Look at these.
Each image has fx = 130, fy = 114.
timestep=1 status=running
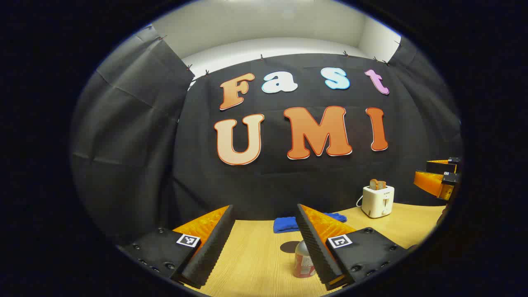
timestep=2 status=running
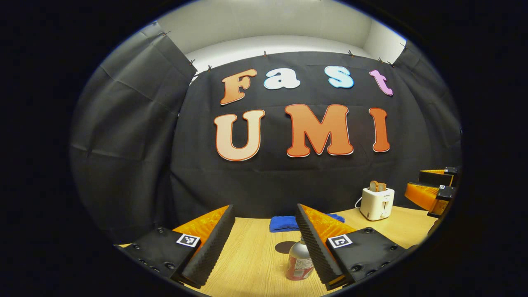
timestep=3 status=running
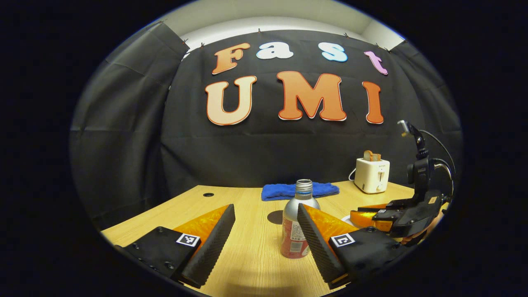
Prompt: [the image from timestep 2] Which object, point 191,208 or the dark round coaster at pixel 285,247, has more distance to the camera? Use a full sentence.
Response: Of the pair point 191,208 and the dark round coaster at pixel 285,247, the one farther out is point 191,208.

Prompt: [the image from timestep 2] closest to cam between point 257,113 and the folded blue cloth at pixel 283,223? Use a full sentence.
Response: Of the two, point 257,113 and the folded blue cloth at pixel 283,223, the one nearest the camera is the folded blue cloth at pixel 283,223.

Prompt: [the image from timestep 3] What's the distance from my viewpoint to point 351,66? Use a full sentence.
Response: Relative to the camera, point 351,66 sits at a depth of 534 mm.

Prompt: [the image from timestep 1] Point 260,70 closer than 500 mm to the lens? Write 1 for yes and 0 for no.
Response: 0

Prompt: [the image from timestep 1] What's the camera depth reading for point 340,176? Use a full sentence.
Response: Seen from the camera, point 340,176 lies at a depth of 607 mm.

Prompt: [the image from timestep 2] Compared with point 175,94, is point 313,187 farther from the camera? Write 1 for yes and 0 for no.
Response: 0

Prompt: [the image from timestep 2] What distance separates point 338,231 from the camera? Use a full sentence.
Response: The depth at point 338,231 is 74 mm.

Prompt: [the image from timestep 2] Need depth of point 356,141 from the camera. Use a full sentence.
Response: As far as I can tell, point 356,141 is 588 mm from the camera.

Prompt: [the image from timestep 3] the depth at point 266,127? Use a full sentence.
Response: Relative to the camera, point 266,127 sits at a depth of 631 mm.

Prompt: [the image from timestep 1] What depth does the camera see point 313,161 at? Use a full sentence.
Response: Seen from the camera, point 313,161 lies at a depth of 633 mm.

